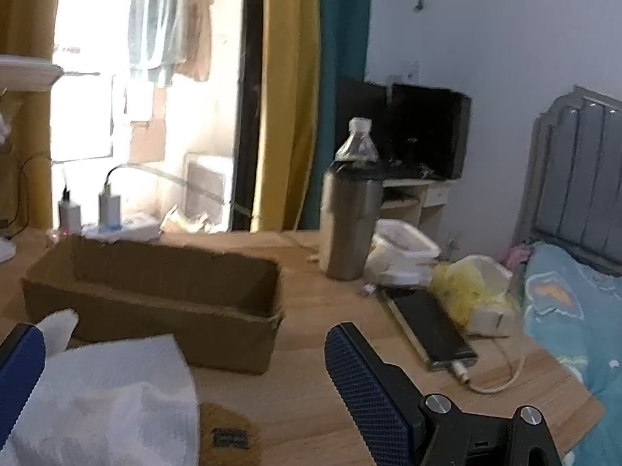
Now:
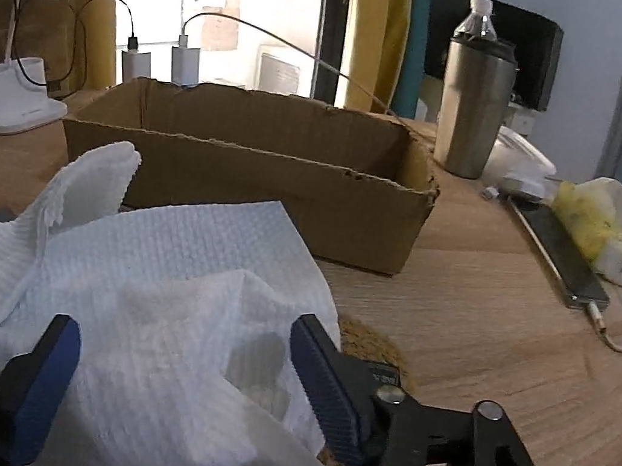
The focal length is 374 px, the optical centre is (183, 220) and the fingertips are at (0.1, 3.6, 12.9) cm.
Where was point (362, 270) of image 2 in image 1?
[238, 372]
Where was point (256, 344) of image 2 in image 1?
[151, 422]
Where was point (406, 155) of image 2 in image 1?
[276, 282]
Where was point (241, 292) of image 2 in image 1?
[141, 395]
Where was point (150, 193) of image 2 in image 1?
[84, 331]
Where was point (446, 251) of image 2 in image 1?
[314, 349]
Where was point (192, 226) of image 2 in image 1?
[113, 357]
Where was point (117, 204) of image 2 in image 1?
[65, 346]
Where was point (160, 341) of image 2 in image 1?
[97, 421]
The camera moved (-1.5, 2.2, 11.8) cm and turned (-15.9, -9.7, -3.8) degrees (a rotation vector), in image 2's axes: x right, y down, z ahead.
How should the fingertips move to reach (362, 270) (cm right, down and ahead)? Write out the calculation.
In image 1: (238, 372)
Lens distortion: too large to triangulate
Depth by eye ≈ 22.6 cm
Right of the camera ≈ 11.9 cm
Down from the camera ≈ 3.3 cm
Offset = (right, down, depth) - fingertips = (11.9, 3.3, 22.6) - (0.1, 3.6, 12.9) = (11.8, -0.3, 9.7) cm
Is that point where the fingertips would close? no
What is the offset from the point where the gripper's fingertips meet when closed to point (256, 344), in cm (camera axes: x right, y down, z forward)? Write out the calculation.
In image 1: (151, 422)
Lens distortion: too large to triangulate
Depth by eye ≈ 12.9 cm
Right of the camera ≈ 2.6 cm
Down from the camera ≈ 4.5 cm
Offset = (right, down, depth) - fingertips = (2.6, 4.5, 12.9) - (0.1, 3.6, 12.9) = (2.5, 0.9, 0.0) cm
Is that point where the fingertips would close? maybe
